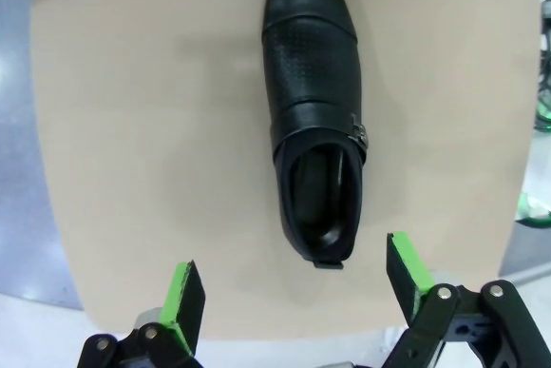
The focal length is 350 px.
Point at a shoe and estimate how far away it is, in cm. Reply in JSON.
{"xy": [310, 42], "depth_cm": 27.3}
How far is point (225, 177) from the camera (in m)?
0.35
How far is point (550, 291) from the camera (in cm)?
138.9
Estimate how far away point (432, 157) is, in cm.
36.0
